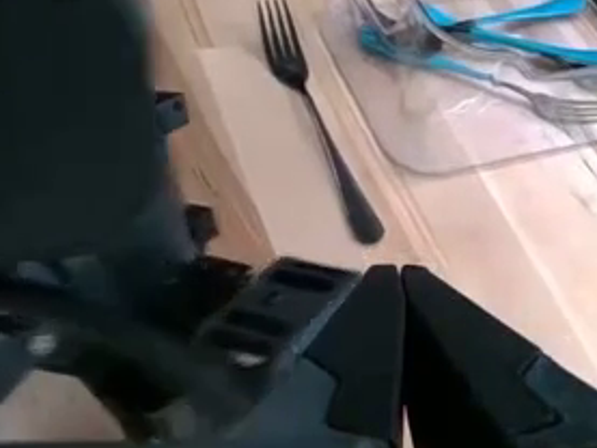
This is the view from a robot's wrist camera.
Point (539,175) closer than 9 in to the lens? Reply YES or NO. NO
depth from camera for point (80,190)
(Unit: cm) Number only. 12.7
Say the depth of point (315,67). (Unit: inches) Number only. 17.1
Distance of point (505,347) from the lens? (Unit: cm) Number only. 7.6
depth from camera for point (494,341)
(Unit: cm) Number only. 7.7
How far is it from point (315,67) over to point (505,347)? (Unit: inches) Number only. 14.8
